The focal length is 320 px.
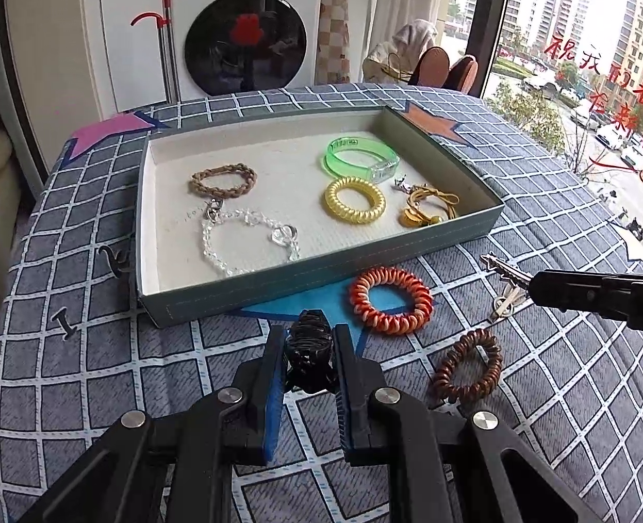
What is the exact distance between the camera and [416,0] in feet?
2.86

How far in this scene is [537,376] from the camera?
0.18m

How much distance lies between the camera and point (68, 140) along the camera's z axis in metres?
0.34

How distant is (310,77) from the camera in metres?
1.24

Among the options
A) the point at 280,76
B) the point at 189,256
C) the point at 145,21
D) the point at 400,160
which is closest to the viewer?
the point at 189,256

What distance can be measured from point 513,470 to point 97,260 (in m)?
0.28

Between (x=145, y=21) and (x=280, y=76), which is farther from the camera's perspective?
(x=280, y=76)

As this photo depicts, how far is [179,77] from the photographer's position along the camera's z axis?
3.263 ft

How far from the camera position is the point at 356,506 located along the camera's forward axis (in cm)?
12.6

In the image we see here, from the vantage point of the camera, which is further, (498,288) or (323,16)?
(323,16)

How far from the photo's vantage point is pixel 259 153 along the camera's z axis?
31.7 cm

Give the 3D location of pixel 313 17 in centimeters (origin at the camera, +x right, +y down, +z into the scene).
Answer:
(-2.4, -99.3, 101.9)

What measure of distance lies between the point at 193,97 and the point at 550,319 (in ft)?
4.36

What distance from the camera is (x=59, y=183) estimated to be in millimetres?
273

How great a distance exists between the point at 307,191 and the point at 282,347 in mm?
195

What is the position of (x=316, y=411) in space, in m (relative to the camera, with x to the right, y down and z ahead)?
(-0.002, 0.082, 0.160)

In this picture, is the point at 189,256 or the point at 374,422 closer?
the point at 374,422

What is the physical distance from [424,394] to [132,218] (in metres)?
0.26

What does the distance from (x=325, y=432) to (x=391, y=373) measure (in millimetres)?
52

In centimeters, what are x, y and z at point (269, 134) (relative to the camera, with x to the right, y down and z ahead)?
(-5.7, -14.1, 33.1)

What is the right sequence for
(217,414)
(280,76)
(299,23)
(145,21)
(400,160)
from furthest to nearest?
1. (280,76)
2. (299,23)
3. (145,21)
4. (400,160)
5. (217,414)

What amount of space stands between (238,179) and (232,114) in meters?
0.17

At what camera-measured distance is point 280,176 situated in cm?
29.1
